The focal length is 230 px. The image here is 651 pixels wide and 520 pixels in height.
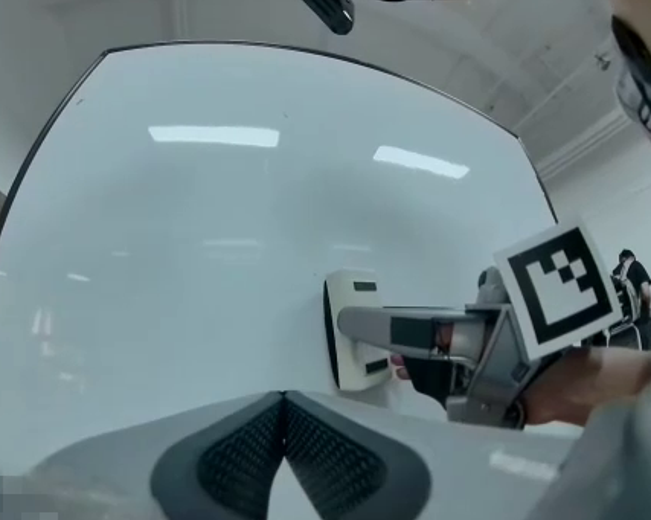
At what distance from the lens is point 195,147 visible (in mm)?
273

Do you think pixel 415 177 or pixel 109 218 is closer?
pixel 109 218

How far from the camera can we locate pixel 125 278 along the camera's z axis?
0.203m

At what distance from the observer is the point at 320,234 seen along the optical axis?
0.299 m

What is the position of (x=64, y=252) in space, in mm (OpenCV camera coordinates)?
(-326, -15, 178)

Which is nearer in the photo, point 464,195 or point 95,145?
point 95,145

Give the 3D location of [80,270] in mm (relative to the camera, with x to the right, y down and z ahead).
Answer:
(-295, 9, 182)

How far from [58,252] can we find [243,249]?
25.5 cm

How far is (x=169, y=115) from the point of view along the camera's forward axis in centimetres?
27.3

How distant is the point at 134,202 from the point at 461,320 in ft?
1.197

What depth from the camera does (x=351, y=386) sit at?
0.785 feet

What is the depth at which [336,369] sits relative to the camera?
244 mm

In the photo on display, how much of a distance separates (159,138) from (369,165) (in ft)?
1.055

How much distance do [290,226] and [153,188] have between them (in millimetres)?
190

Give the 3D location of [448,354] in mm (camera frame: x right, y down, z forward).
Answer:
(91, 66, 156)

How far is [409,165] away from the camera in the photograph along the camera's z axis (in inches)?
15.21

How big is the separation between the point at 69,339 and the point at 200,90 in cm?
42.2

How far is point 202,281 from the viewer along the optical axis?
23.4cm

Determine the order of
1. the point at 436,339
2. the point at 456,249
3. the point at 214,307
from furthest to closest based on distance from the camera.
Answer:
the point at 456,249 → the point at 214,307 → the point at 436,339

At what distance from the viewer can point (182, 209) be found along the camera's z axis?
24.6 cm

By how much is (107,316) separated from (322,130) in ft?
1.314

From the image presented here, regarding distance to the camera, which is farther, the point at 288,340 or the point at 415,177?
the point at 415,177

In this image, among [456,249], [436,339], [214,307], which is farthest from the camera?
[456,249]
